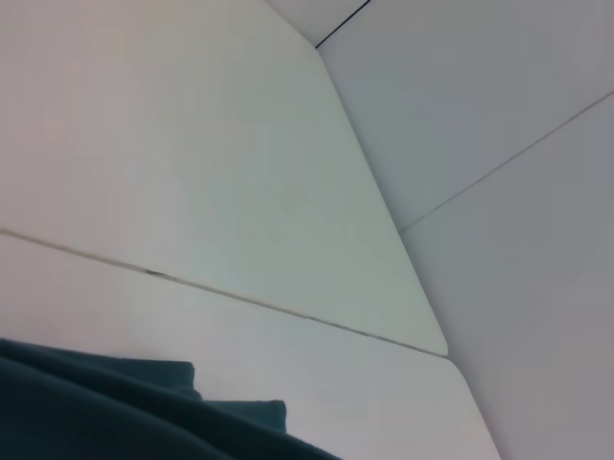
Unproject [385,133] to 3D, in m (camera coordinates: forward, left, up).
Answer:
(0.898, -0.129, 0.155)

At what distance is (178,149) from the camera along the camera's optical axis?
1.558 feet

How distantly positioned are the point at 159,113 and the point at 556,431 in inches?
21.41

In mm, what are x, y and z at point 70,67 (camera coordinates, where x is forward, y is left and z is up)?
(418, 163, 118)

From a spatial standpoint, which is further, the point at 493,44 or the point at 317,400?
the point at 493,44

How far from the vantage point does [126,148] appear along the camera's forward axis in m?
0.418

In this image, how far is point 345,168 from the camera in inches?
31.26

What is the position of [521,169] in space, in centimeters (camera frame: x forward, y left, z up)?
(75.6, -28.3, 8.4)

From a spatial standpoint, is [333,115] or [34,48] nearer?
[34,48]

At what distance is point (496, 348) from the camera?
721mm

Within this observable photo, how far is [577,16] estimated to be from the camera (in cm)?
74.9

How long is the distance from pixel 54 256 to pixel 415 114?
66.3 cm

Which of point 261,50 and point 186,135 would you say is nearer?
point 186,135

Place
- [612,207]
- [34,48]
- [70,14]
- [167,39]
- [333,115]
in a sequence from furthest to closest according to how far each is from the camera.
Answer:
[333,115], [612,207], [167,39], [70,14], [34,48]

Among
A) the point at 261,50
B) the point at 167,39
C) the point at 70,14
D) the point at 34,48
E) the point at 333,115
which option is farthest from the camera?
the point at 333,115

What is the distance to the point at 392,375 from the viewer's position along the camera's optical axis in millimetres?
563

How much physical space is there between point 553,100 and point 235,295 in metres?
0.534

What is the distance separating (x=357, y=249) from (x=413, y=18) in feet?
1.443

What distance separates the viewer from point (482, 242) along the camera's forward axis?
765 millimetres

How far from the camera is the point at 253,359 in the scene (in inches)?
15.81

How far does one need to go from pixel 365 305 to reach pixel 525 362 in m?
0.237

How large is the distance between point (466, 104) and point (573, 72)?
139 mm

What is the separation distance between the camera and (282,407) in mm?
393
